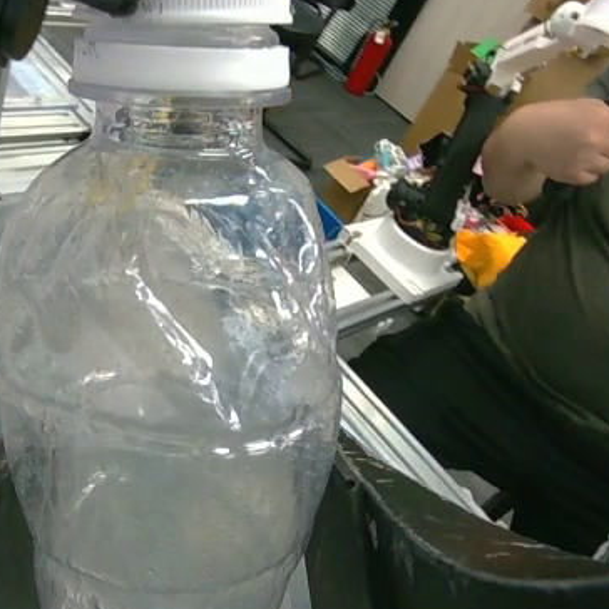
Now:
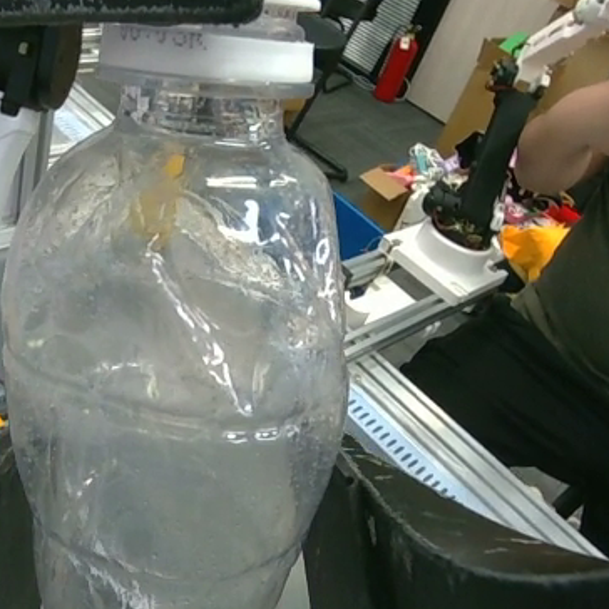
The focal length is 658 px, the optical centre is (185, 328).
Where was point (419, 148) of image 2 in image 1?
[384, 143]
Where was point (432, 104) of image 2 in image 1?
[401, 102]
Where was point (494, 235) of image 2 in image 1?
[452, 236]
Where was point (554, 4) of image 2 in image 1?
[528, 15]
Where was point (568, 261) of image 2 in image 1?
[524, 270]
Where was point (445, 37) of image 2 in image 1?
[419, 36]
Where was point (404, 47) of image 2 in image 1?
[378, 41]
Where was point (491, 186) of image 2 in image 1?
[455, 186]
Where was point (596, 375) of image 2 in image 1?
[539, 384]
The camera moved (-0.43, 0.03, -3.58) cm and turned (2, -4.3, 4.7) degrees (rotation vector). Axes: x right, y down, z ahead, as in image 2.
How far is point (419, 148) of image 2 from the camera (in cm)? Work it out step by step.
In image 1: (384, 143)
Lens distortion: small
Without the rotation = (384, 143) rotated by (-2, 4.3, -4.7) degrees = (422, 145)
Disparity in x = 422 - 419 = 3 px, too small to triangulate
Estimated depth: about 273.1 cm
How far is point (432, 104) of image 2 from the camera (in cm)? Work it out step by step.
In image 1: (401, 102)
Lens distortion: small
Without the rotation = (401, 102) rotated by (-2, 4.3, -4.7) degrees = (435, 103)
Disparity in x = 435 - 432 = 3 px, too small to triangulate
Estimated depth: about 389.8 cm
